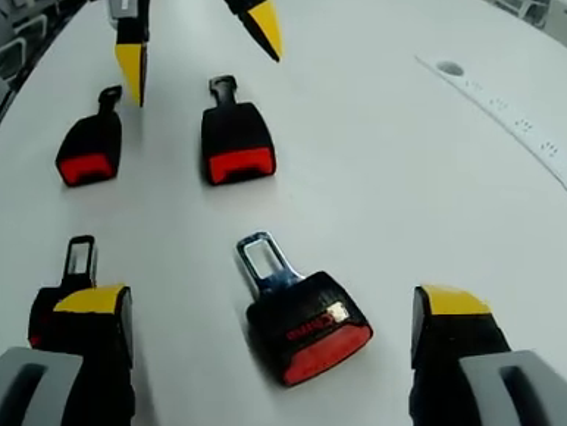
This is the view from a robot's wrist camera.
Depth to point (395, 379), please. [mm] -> 142 mm
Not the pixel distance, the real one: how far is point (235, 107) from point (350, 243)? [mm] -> 135 mm
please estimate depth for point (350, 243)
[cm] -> 19.5 cm
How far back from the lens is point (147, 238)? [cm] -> 19.3 cm
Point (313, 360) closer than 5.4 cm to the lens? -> No
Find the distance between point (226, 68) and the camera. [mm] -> 336 mm
